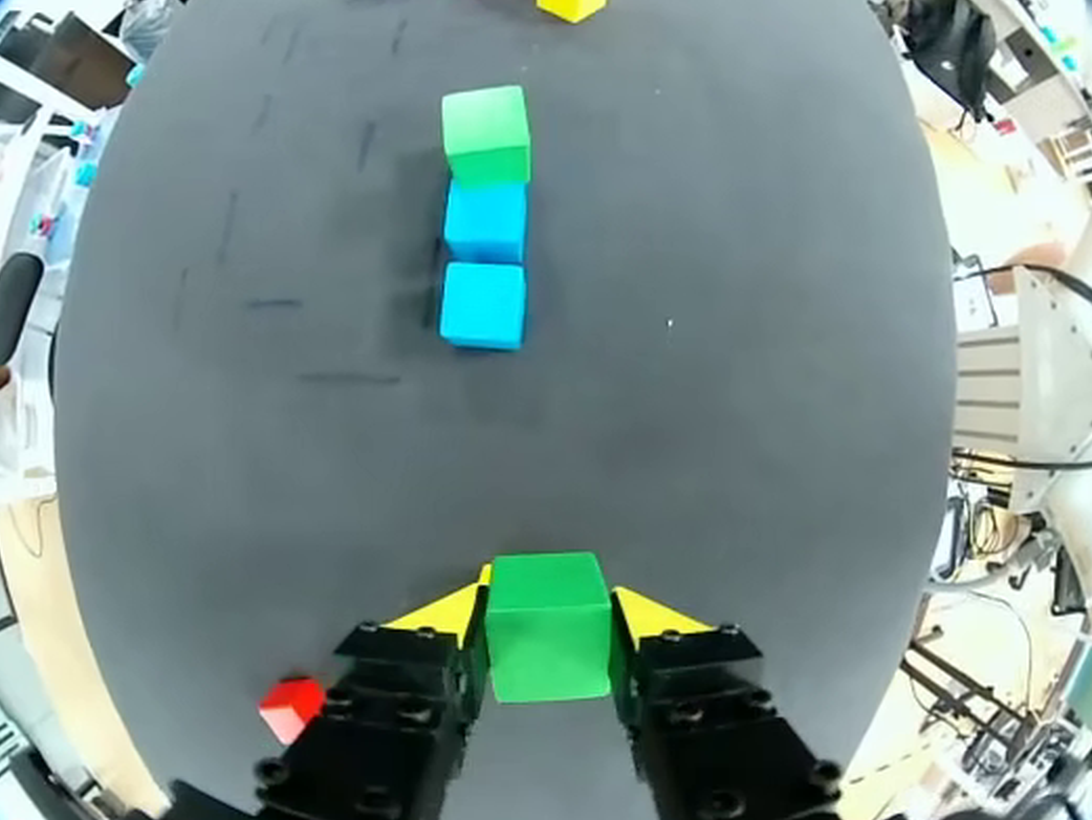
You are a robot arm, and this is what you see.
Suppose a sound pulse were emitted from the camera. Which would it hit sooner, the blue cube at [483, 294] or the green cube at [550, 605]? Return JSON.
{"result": "the green cube"}

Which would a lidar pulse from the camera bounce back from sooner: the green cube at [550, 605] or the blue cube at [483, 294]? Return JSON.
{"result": "the green cube"}

